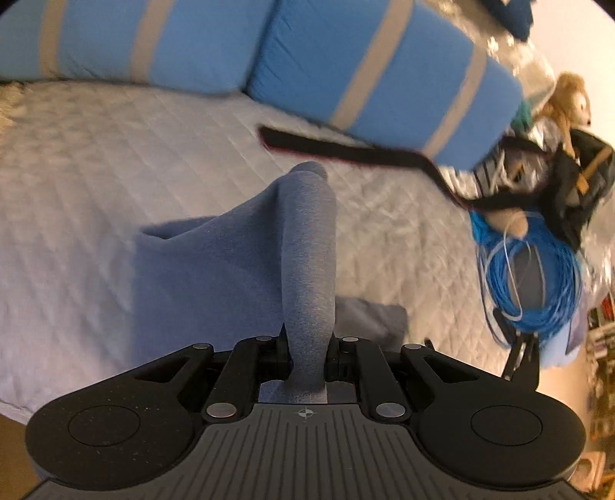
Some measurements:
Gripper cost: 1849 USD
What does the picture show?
A black gripper is at a raised fold of grey-blue cloth on a pale quilted surface, with blue cushions, a dark strap and a coiled blue cable nearby.

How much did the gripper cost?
The gripper cost 1849 USD.

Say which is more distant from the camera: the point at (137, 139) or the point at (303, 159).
The point at (303, 159).

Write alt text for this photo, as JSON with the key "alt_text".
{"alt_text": "A black gripper over a grey-blue piece of cloth on a pale quilted surface, with blue striped cushions behind and a coil of blue cable to the right."}

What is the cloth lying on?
A pale quilted bed-like surface

